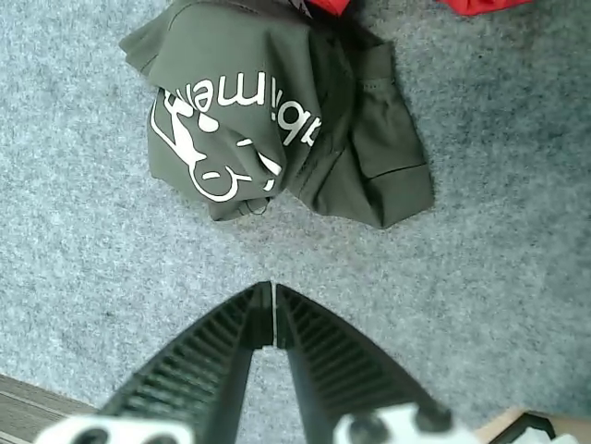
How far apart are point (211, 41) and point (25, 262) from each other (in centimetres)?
24.5

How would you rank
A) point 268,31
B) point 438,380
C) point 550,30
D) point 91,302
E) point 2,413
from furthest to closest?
point 2,413 → point 91,302 → point 438,380 → point 550,30 → point 268,31

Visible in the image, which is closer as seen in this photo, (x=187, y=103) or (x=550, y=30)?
(x=187, y=103)

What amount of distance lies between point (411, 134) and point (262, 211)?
0.100 metres

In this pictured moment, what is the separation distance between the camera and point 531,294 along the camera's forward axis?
0.757 ft

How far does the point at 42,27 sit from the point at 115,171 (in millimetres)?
111

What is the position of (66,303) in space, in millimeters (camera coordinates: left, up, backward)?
(170, -60, -313)

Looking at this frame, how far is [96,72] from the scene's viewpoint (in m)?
0.282

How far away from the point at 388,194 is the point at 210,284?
0.133 meters

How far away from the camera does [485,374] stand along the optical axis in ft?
0.790

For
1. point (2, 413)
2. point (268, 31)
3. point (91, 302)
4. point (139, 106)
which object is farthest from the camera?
point (2, 413)

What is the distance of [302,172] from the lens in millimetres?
226

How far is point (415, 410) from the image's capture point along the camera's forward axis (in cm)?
7.9

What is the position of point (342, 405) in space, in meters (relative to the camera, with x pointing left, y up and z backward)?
(-0.009, -0.036, -0.082)

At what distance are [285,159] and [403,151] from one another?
3.18 inches

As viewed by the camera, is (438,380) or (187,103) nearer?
(187,103)

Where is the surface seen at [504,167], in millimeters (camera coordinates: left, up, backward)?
(-114, 30, -227)

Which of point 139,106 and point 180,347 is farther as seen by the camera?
point 139,106

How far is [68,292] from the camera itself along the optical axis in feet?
1.023

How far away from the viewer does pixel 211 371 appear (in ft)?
0.299

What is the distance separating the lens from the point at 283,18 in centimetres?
18.8

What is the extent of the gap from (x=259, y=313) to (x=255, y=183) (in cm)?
9.4

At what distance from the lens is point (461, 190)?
23.4 cm
